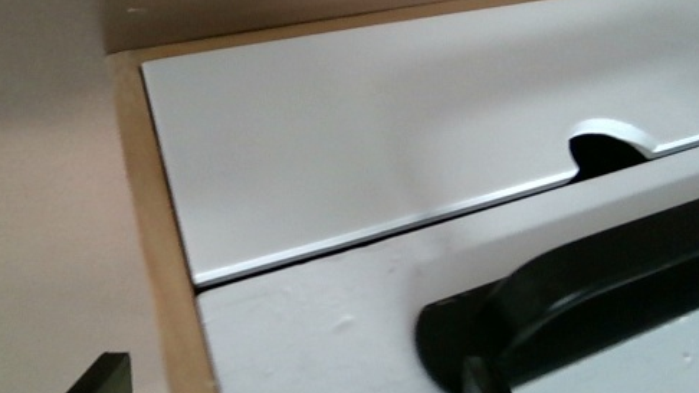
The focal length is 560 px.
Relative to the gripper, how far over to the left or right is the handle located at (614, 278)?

That's 9.2 cm to the right.

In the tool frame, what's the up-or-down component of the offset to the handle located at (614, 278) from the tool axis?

Around 2.7 cm up, I think.

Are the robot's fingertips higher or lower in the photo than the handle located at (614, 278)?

In the photo, the robot's fingertips appear lower than the handle located at (614, 278).

